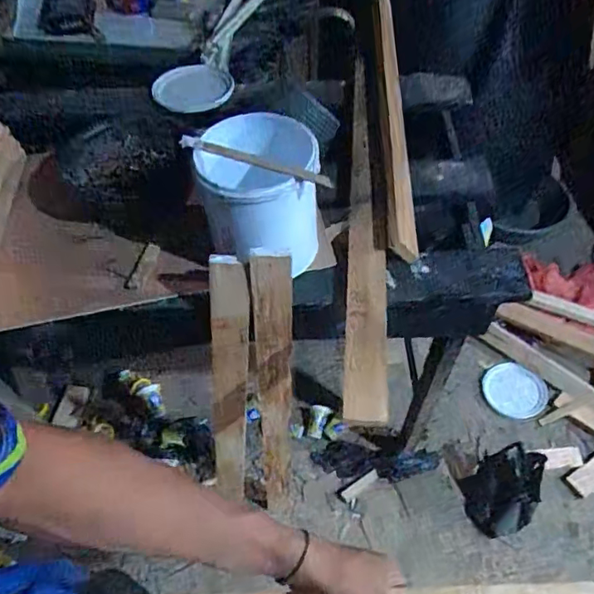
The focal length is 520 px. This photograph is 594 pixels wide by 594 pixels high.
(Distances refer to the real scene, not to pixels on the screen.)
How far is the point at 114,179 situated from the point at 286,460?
2.295 feet

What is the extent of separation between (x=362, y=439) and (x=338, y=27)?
1.064 metres

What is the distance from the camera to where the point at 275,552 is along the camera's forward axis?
0.399m

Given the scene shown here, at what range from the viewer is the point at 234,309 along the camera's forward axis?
820 mm

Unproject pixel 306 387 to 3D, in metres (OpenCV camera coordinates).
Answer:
(0.029, 0.276, 1.561)

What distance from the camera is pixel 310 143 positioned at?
2.516ft

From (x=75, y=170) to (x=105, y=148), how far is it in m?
0.075

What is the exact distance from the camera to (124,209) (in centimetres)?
99.0

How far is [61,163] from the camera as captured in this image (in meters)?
1.069

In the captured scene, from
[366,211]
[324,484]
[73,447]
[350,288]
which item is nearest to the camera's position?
[73,447]

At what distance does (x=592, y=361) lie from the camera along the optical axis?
1614 mm

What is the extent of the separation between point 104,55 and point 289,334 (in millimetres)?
1116

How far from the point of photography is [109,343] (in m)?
0.911

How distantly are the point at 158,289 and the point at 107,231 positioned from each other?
8.17 inches

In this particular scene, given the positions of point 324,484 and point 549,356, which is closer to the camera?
point 324,484

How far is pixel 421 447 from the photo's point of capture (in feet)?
4.786

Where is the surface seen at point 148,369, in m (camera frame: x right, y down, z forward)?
(-0.267, 0.133, 0.934)

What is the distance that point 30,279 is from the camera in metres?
1.066

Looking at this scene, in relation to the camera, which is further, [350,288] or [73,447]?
[350,288]

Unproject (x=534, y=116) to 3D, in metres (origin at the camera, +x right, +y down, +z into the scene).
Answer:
(0.757, -0.566, 1.717)

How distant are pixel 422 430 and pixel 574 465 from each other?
46.7 cm

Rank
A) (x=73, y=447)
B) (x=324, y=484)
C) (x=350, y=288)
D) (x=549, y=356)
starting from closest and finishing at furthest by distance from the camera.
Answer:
(x=73, y=447), (x=350, y=288), (x=324, y=484), (x=549, y=356)

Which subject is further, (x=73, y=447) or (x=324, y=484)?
(x=324, y=484)
